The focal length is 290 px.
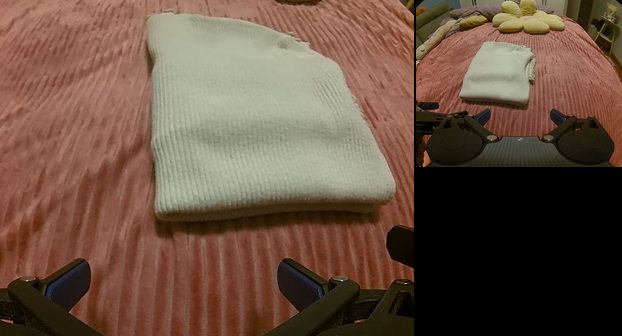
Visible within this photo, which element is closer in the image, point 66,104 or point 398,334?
point 398,334

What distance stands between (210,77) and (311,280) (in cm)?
20.0

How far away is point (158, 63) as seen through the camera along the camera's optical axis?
0.270 meters

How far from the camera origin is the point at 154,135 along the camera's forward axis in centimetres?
22.7

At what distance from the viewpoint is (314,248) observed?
0.713 feet

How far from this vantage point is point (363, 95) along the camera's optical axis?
337mm

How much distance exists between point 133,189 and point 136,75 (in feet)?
0.526

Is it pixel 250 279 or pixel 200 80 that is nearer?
pixel 250 279

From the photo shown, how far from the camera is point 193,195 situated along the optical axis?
0.668 feet

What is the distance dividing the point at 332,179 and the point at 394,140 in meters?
0.149

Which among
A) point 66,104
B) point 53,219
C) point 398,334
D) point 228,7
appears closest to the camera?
point 398,334

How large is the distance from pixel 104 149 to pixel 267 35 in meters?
0.245

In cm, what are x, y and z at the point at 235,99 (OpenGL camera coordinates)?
(2.4, 5.8, -24.1)

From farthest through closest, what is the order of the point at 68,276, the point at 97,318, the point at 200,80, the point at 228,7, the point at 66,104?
the point at 228,7 → the point at 66,104 → the point at 200,80 → the point at 97,318 → the point at 68,276

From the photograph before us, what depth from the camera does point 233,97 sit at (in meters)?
0.245

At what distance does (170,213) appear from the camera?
204mm

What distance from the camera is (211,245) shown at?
21.1 centimetres

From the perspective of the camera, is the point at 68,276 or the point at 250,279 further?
the point at 250,279

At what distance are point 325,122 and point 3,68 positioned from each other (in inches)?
17.58

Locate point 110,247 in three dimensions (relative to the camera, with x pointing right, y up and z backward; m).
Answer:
(-0.072, -0.060, -0.207)

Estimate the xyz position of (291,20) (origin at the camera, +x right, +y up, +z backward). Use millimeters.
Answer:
(145, 250, -435)

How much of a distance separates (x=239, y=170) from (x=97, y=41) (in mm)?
319

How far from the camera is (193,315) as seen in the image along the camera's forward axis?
181mm
